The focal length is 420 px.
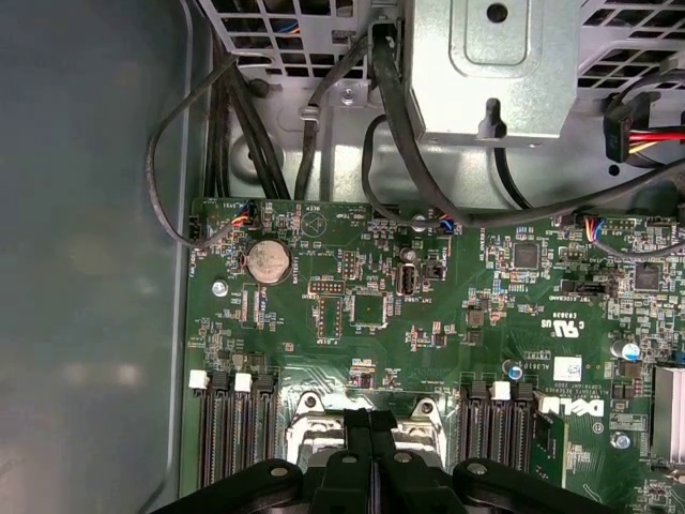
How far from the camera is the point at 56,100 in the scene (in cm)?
11.4

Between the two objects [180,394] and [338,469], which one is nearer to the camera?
[338,469]

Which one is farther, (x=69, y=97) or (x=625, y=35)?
(x=625, y=35)

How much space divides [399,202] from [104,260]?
0.14 meters

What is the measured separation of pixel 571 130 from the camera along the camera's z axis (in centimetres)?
21.7

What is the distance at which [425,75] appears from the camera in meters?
0.12

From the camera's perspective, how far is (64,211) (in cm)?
12.0

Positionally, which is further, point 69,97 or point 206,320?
point 206,320

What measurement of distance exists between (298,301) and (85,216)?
100 millimetres

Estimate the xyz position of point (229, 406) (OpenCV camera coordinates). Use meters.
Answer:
(-0.054, 0.068, 0.200)

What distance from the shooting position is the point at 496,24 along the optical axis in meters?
0.12

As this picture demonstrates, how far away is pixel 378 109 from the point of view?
21.9 cm

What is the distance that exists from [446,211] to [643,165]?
9.7 cm

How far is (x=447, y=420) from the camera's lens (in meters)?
0.20

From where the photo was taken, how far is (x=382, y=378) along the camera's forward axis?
8.01 inches

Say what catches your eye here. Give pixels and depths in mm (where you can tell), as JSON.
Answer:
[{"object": "motherboard", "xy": [407, 311], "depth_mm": 203}, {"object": "case panel", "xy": [87, 269], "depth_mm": 132}, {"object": "cables", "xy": [247, 119]}]

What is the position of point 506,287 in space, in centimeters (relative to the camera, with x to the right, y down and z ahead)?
(7.9, 1.2, 20.2)

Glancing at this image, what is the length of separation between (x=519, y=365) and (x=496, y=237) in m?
0.06
